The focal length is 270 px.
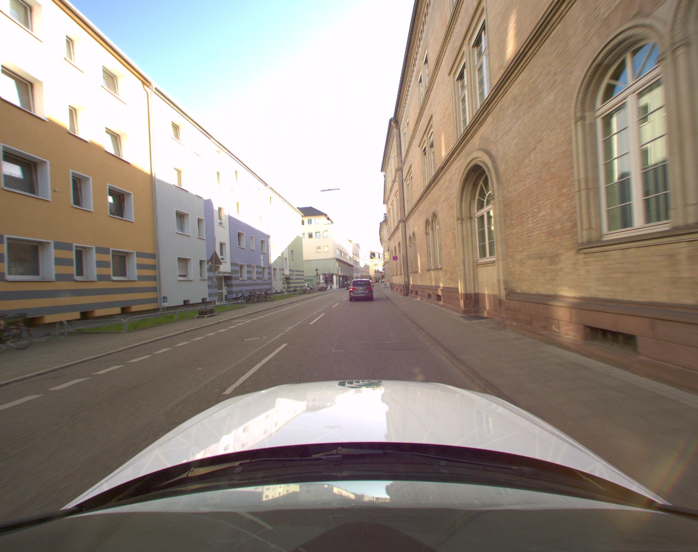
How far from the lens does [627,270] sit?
3607 millimetres

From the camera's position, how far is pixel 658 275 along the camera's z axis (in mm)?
3223

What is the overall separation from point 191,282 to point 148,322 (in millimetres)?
5565

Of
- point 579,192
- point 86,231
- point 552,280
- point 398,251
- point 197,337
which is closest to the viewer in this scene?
point 579,192

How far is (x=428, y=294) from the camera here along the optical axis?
596 inches

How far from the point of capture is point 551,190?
16.4ft

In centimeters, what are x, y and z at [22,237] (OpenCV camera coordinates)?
(-1037, -122, 893)

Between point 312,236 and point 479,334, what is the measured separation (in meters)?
52.8

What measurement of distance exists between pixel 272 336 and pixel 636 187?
314 inches

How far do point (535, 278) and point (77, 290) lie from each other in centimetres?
1500

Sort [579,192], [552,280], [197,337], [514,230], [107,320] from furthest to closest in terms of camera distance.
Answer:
1. [107,320]
2. [197,337]
3. [514,230]
4. [552,280]
5. [579,192]

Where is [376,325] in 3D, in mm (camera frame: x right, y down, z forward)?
(931, 1616, 8980)

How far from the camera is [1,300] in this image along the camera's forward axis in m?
8.34

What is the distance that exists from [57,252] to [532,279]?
48.8ft

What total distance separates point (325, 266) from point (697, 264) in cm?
5458

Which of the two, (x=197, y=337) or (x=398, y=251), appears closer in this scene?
(x=197, y=337)

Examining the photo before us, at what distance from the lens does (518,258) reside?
6198mm

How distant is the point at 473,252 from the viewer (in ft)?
31.2

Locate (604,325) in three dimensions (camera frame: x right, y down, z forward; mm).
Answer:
(3801, 725, 3910)

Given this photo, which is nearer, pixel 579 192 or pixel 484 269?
pixel 579 192

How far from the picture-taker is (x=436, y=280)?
43.8 feet

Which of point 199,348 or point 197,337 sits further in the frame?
point 197,337

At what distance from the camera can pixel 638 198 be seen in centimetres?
363
